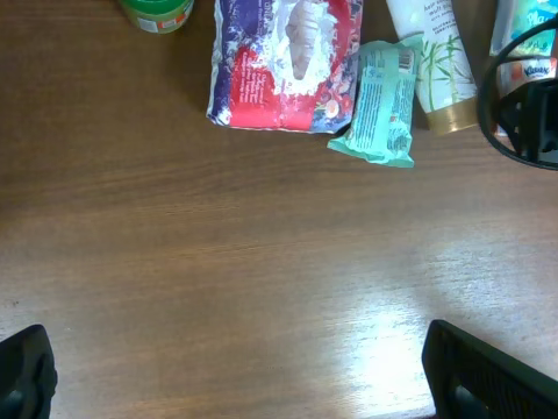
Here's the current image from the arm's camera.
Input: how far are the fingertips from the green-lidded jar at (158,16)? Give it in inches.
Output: approximately 11.1 inches
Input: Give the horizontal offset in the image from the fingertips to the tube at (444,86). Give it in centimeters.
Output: 19.2 centimeters to the right
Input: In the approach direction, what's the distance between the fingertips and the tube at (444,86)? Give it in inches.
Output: approximately 11.8 inches
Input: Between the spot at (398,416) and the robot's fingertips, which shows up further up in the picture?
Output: the robot's fingertips
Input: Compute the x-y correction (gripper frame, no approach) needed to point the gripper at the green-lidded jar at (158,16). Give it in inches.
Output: 2.6 inches to the left; 3.1 inches up
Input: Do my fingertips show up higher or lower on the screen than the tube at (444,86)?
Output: lower
